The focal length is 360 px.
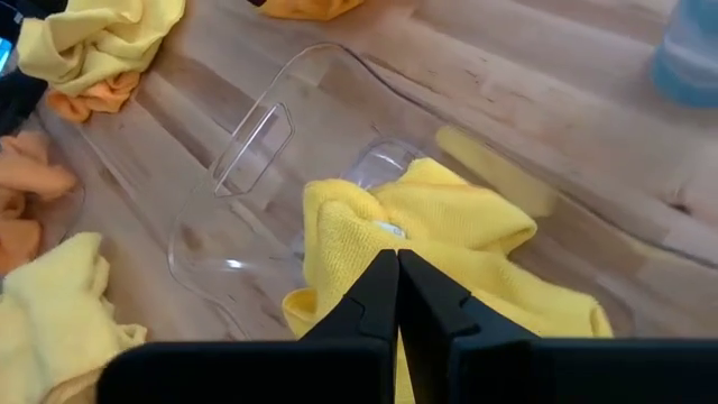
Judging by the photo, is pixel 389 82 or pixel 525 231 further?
pixel 389 82

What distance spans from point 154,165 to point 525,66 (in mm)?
400

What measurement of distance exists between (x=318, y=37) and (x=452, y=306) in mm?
349

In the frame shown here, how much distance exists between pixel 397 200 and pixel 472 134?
91mm

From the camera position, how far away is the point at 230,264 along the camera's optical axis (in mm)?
340

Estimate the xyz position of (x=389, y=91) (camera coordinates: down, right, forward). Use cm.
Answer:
(-9.5, 2.1, 31.1)

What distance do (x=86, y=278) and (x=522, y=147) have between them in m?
0.423

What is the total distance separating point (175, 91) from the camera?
43.5 centimetres

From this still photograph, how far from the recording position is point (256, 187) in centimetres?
34.9

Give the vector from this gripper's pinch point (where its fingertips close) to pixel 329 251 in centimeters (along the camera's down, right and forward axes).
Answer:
(0.8, -3.0, 8.4)

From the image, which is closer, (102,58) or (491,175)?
(491,175)

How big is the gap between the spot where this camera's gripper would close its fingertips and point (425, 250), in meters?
0.088

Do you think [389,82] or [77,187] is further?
[77,187]

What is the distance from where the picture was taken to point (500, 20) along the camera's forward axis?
0.932 ft

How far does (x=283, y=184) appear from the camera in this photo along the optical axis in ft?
1.102

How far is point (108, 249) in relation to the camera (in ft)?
1.377

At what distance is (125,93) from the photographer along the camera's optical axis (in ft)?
1.527

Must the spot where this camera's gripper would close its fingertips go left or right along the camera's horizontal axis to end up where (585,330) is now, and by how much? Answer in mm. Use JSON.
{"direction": "right", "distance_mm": 101}

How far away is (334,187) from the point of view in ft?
0.743

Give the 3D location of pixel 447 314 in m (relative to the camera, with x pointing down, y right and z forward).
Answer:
(0.020, 0.015, 0.066)

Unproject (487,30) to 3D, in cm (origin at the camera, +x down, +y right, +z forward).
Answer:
(-13.6, 9.7, 28.6)

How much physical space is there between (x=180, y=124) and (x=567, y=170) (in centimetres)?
39.7

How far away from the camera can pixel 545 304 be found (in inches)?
7.36

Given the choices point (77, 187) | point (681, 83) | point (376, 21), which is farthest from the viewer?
point (77, 187)

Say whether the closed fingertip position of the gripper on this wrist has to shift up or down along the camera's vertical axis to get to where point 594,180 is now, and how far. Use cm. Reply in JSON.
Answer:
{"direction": "up", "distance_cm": 3.3}

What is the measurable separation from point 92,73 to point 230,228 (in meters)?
0.288

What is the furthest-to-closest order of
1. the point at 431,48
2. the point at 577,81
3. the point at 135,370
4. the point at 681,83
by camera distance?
the point at 431,48 > the point at 577,81 > the point at 681,83 > the point at 135,370
